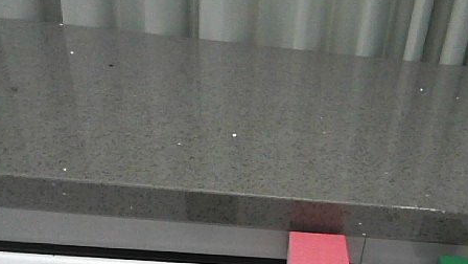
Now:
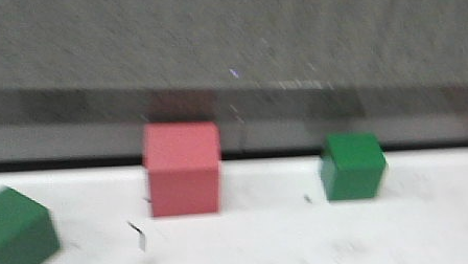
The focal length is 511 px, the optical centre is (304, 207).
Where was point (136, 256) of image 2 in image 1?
out of view
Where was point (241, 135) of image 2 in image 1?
[362, 251]
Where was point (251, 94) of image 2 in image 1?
[378, 214]
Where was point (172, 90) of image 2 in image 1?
[315, 205]
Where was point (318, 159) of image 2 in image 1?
out of view
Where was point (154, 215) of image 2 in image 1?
out of view
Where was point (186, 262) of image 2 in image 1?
out of view
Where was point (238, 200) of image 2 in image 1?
out of view
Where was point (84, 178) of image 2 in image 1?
out of view
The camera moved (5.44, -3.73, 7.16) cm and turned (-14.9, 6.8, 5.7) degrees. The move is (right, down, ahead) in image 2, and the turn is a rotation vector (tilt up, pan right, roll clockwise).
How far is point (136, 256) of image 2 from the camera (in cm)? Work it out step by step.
Match in image 1: out of view, so can't triangulate
Estimated depth ≈ 42.3 cm
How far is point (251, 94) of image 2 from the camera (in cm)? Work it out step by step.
Match in image 1: (378, 214)
Lens distortion: small
Without the rotation = (378, 214) rotated by (14.9, -6.8, -5.7) degrees = (312, 75)
Parallax in x = 312 - 251 = 61 px
Pixels from centre = 312 - 304 = 8 px
Depth = (focal length * move right - pixels from centre * move ahead) / parallax = (511 * 5.44 - 8 * 7.16) / 61 = (2779.84 - 57.28) / 61 = 2722.56 / 61 = 44.6 cm
